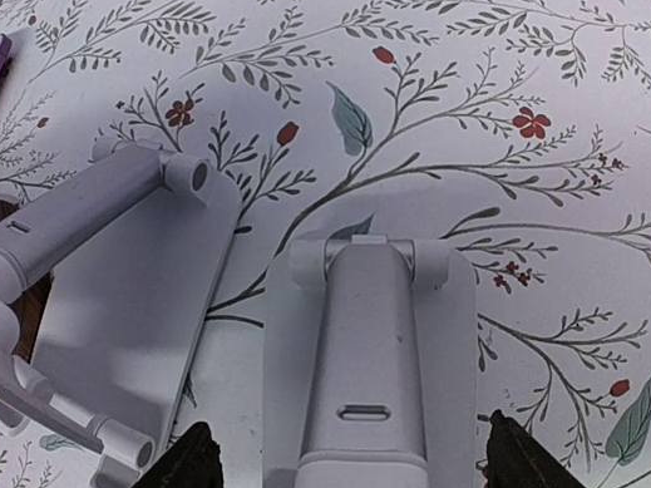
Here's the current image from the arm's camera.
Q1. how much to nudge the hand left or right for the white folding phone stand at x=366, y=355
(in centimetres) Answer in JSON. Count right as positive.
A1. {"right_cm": 0.2}

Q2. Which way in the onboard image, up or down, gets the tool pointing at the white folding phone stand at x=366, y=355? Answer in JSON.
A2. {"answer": "up"}

